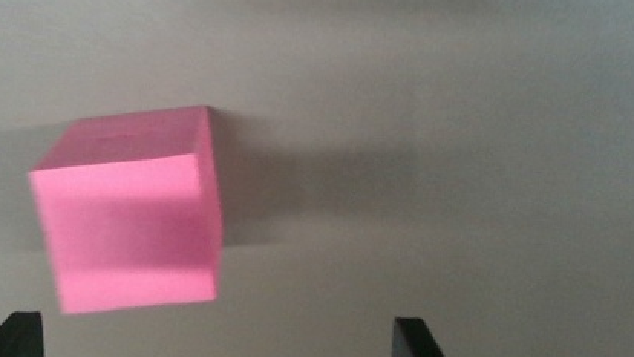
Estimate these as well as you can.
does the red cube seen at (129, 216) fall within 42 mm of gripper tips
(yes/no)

no

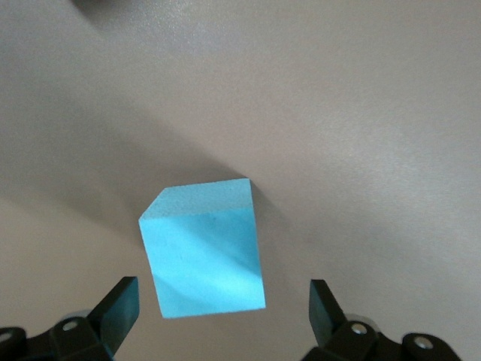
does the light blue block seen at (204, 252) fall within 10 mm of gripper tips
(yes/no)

no

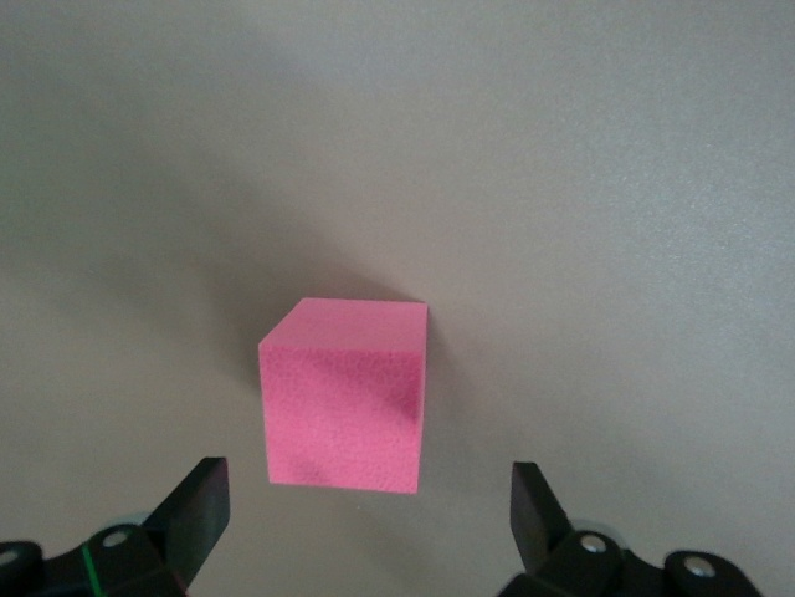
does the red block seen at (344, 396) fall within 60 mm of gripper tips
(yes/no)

yes

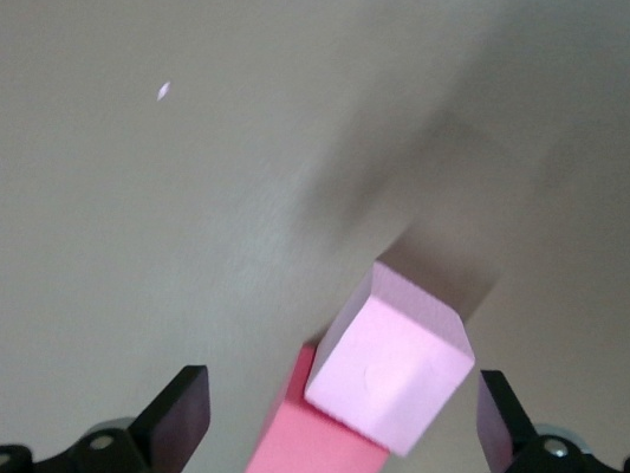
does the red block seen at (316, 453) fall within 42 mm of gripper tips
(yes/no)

no

